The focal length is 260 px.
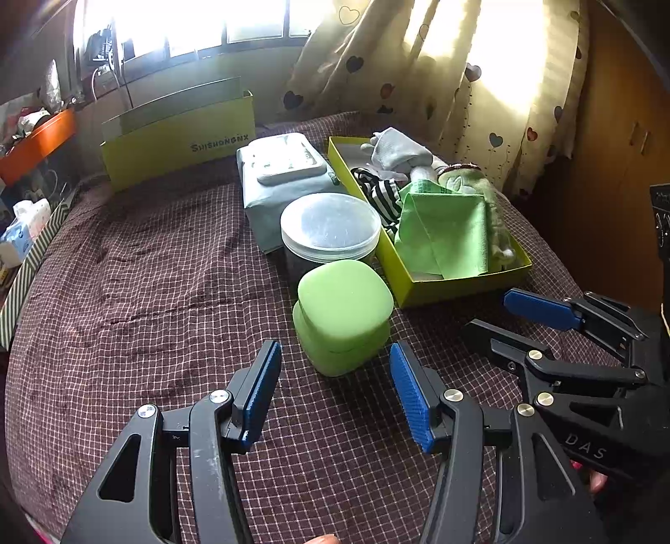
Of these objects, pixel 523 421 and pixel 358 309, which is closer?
pixel 523 421

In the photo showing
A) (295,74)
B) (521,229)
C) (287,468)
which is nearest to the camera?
(287,468)

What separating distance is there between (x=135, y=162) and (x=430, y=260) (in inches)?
17.71

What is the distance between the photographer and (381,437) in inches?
5.47

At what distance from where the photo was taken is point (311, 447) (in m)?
0.132

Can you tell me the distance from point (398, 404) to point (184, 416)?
0.433 feet

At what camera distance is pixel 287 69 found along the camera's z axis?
43.7cm

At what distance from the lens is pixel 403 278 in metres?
0.183

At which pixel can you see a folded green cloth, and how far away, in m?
[446, 234], 0.213 m

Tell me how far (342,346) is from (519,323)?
0.185 meters

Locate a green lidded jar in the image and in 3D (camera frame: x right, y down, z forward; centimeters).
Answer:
(344, 310), at (0.5, 1.5, 13.0)

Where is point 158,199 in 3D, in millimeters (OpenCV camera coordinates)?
(-240, -112, 283)

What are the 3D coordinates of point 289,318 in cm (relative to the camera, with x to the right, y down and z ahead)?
(-3.3, 2.8, 19.1)

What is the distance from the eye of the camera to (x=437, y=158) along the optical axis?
11.76 inches

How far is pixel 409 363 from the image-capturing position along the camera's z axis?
0.098 meters

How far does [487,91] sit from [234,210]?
799 millimetres

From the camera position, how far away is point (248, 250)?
0.234 meters

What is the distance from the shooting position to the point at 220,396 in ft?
0.247

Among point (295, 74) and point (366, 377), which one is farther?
point (295, 74)

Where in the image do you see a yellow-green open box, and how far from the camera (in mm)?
(444, 289), 186 mm

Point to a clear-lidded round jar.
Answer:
[331, 228]
